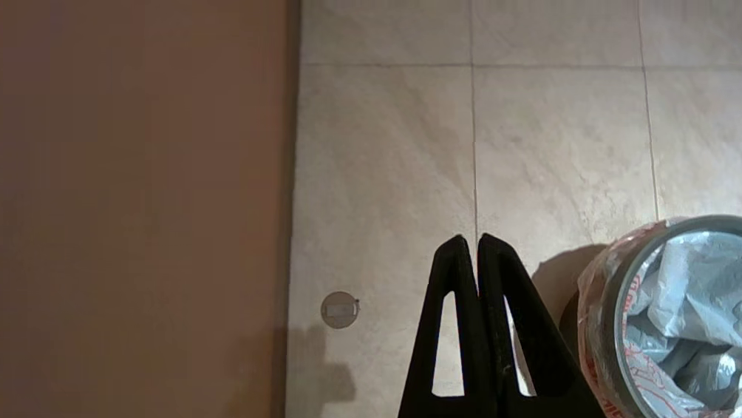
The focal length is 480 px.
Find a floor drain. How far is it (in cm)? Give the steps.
Pixel: (341, 305)
Edges: (321, 310), (358, 310)
Size in pixels = 358 - 321 = 37 px
Real size: about 6.1 cm
Depth = focal length * real size / size in pixels = 480 * 6.1 / 37 = 79.1 cm
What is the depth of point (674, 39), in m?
0.864
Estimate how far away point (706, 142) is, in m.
0.827
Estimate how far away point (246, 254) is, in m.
0.616
